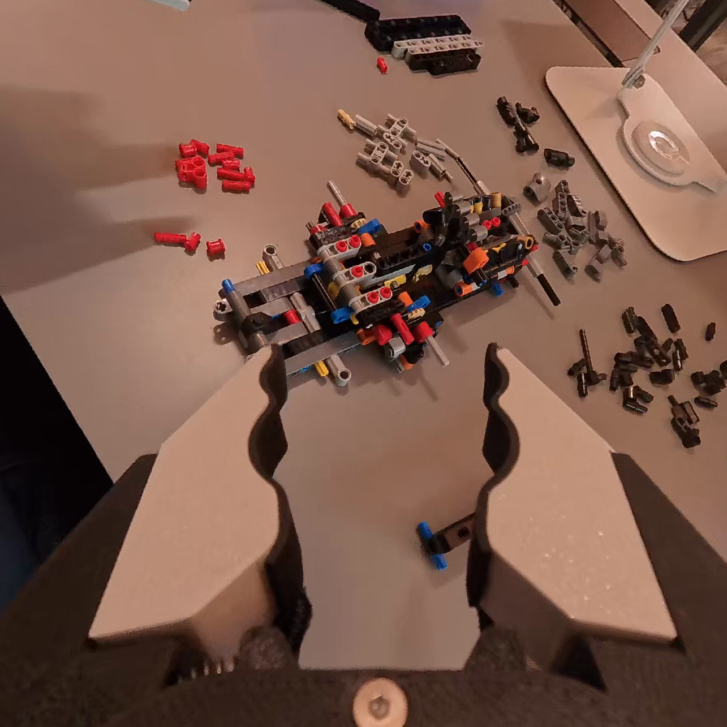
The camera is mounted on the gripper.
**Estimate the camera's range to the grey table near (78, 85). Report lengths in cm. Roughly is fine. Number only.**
29

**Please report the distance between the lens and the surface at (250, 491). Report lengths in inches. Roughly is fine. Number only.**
3

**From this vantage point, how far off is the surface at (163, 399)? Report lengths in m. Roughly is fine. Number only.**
0.22

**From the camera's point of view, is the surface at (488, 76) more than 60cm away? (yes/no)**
No

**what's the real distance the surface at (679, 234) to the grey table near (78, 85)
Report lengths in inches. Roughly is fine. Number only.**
18

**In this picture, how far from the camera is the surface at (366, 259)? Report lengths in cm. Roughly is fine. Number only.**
26

